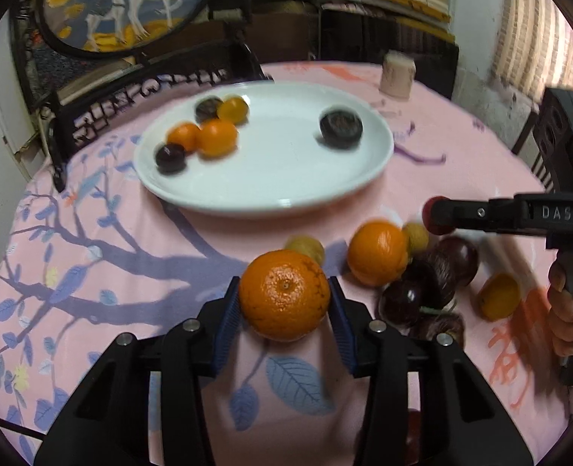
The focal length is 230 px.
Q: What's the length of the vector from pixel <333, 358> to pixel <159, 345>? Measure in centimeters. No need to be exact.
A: roughly 9cm
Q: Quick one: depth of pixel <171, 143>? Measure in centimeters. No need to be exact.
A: roughly 18cm
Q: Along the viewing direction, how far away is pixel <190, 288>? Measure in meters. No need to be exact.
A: roughly 0.14m
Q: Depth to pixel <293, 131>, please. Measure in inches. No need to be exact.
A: roughly 10in
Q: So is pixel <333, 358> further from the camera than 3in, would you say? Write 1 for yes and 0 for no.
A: 1
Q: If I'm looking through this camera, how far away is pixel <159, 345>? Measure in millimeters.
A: roughly 69mm
